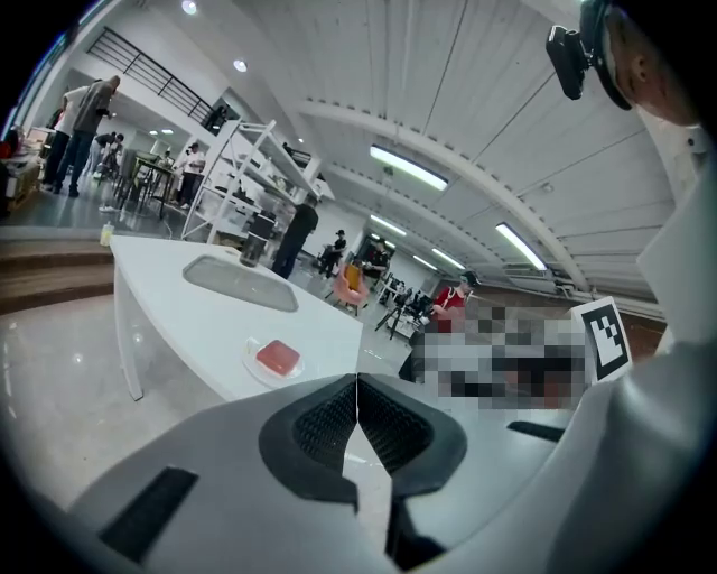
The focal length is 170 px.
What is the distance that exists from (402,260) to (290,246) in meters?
3.407

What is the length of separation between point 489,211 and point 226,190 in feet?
12.636

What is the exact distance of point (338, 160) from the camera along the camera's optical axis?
3330 mm

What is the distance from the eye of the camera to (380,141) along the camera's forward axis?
2138mm

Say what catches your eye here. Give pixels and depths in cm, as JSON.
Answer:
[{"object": "grey tray", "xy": [240, 280], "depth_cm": 50.5}, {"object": "small white plate", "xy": [252, 357], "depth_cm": 26.8}]

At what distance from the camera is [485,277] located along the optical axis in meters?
4.243

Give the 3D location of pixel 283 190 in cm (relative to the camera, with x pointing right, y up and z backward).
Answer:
(-105.8, 144.9, -216.8)

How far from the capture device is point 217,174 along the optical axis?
5.013 feet

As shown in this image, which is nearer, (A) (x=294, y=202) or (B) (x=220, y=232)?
(B) (x=220, y=232)

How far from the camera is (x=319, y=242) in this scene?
5.036 metres

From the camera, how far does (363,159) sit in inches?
113.40

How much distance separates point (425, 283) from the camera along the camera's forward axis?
15.920 feet

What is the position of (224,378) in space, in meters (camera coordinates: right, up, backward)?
(-0.196, -0.133, -0.198)

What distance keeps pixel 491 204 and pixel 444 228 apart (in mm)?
1486

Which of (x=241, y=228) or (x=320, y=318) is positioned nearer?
(x=320, y=318)

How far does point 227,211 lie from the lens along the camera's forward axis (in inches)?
63.89

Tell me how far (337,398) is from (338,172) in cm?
453.0

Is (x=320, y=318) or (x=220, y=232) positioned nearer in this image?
(x=320, y=318)
